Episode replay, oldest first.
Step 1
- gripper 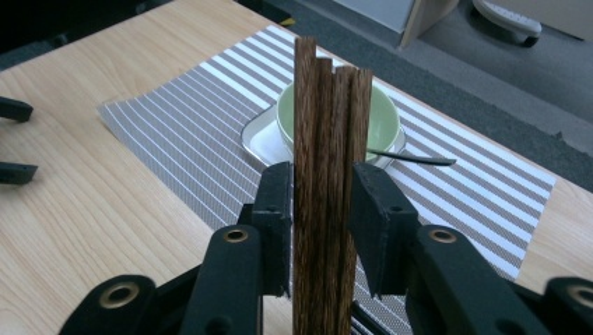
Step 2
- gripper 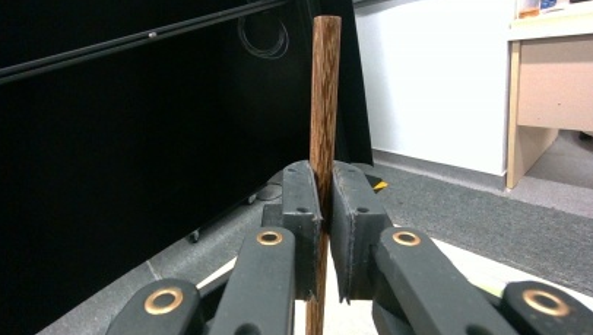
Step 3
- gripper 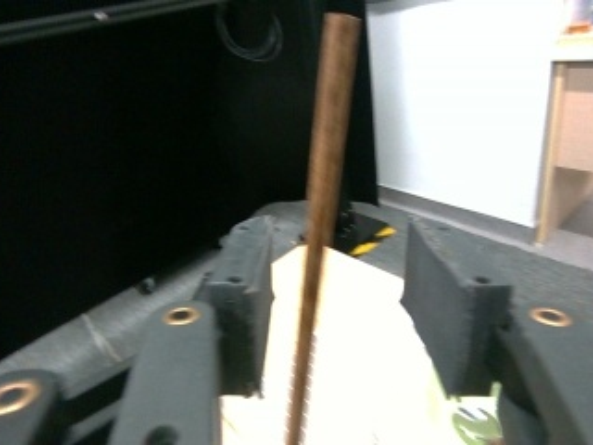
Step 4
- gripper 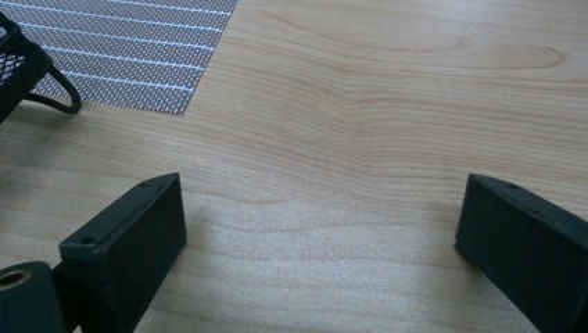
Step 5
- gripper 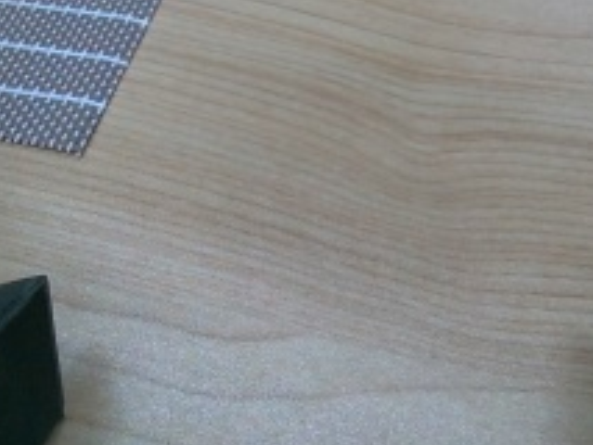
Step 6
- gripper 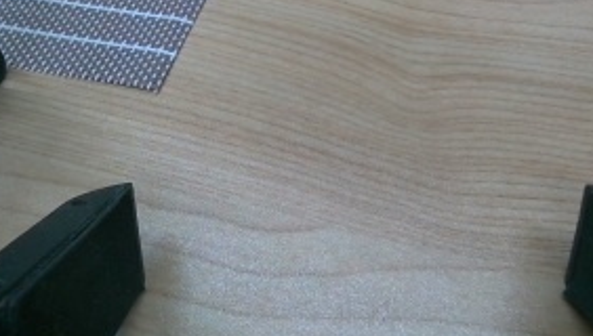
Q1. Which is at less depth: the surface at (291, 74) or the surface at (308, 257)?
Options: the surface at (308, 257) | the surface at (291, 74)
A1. the surface at (308, 257)

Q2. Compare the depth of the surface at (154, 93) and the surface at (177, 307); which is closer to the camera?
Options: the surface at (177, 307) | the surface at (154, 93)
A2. the surface at (177, 307)

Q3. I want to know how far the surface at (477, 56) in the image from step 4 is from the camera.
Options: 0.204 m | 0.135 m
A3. 0.135 m

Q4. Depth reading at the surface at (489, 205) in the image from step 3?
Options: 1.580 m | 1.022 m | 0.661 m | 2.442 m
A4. 1.580 m

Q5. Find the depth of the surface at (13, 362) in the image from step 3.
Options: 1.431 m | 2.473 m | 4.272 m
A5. 1.431 m

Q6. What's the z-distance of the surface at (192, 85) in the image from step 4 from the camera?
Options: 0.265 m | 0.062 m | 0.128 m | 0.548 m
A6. 0.128 m

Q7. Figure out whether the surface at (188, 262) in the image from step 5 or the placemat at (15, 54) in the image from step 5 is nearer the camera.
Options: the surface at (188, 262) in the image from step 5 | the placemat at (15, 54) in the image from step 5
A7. the surface at (188, 262) in the image from step 5

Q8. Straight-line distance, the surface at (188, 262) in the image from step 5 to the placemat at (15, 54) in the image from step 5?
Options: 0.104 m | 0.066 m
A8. 0.066 m

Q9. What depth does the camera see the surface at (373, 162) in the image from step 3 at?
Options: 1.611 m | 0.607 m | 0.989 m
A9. 1.611 m

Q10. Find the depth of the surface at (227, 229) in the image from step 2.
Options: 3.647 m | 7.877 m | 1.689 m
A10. 1.689 m

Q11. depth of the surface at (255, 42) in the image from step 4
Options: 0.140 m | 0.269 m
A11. 0.140 m

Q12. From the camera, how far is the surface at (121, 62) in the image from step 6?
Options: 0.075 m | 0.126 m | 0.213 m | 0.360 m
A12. 0.126 m

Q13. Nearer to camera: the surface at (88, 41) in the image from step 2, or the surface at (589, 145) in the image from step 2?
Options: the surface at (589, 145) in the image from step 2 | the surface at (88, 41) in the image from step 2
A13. the surface at (88, 41) in the image from step 2

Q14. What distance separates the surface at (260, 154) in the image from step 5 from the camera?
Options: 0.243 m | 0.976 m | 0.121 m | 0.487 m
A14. 0.121 m

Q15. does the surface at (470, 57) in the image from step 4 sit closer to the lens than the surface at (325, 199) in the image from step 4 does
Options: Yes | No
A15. No

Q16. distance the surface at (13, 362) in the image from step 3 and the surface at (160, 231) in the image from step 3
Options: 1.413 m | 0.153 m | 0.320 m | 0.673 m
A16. 0.673 m

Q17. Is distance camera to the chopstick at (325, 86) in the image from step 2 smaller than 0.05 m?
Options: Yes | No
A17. No

